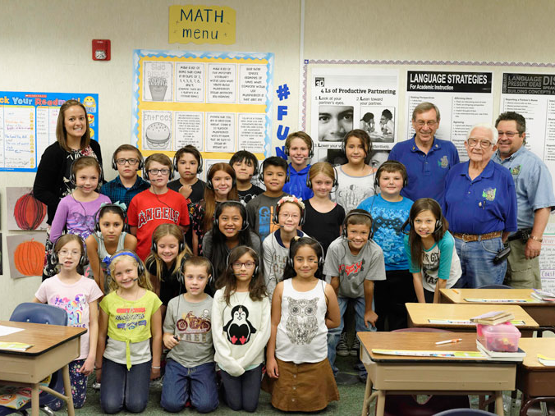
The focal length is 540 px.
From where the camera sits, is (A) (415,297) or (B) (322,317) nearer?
(B) (322,317)

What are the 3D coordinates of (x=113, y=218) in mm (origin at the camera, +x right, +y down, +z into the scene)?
(-1011, 66, 3335)

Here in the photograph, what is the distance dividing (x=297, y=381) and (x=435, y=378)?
3.47 feet

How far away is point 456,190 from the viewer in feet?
12.4

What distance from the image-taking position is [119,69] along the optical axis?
14.1 ft

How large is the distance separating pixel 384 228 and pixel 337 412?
4.09 ft

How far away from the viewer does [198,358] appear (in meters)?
3.18

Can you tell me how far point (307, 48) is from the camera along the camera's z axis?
4.29 metres

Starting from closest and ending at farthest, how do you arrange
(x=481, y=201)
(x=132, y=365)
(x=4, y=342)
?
(x=4, y=342)
(x=132, y=365)
(x=481, y=201)

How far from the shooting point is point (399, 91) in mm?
4340

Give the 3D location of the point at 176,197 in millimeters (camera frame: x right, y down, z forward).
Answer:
(-689, -73, 3677)

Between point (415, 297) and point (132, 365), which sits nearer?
point (132, 365)

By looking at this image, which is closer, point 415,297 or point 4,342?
point 4,342

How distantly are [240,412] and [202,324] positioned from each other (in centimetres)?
54

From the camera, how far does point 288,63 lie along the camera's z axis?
431 cm

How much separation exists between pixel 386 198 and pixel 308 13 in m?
1.64

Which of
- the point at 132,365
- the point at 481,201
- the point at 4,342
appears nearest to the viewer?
the point at 4,342

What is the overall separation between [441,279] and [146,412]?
77.2 inches

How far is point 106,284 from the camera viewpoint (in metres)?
3.51

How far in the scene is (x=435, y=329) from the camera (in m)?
2.67

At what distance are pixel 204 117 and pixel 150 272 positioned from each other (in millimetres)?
1480

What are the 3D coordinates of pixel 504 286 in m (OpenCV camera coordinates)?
(1.48, 0.51, 3.53)

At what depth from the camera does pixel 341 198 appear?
396 cm
